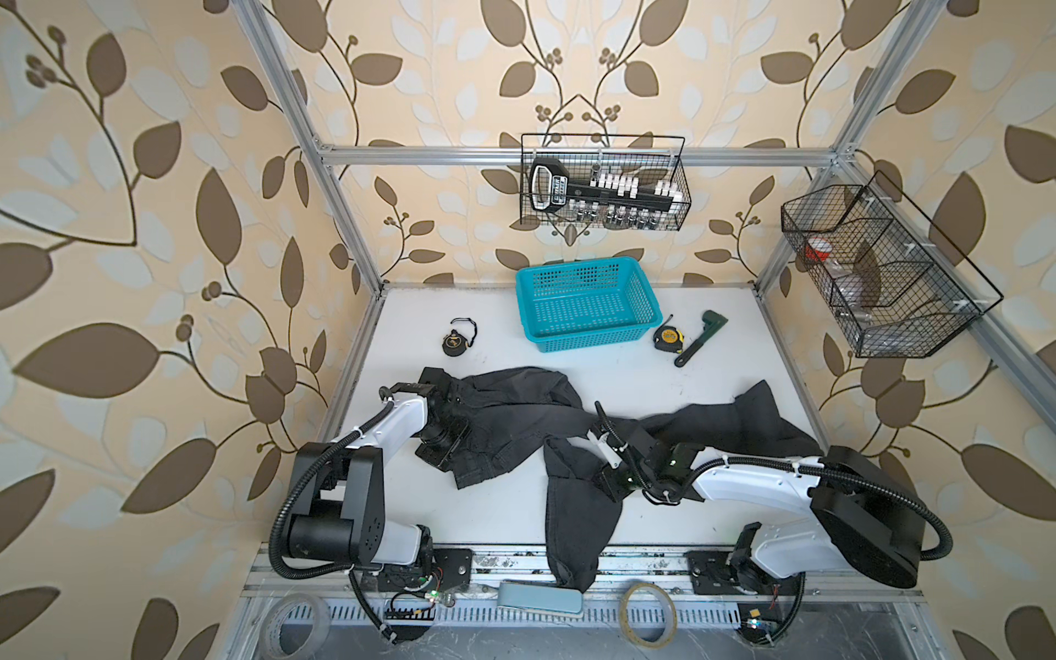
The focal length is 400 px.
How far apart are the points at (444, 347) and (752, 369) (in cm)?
80.0
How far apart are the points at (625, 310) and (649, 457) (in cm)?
56.4
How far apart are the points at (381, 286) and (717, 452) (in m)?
1.058
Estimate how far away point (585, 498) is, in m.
0.816
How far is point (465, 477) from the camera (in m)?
0.834
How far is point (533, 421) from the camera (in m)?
0.860
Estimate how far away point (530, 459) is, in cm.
89.5
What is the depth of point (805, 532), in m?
0.544
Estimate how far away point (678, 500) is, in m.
0.625
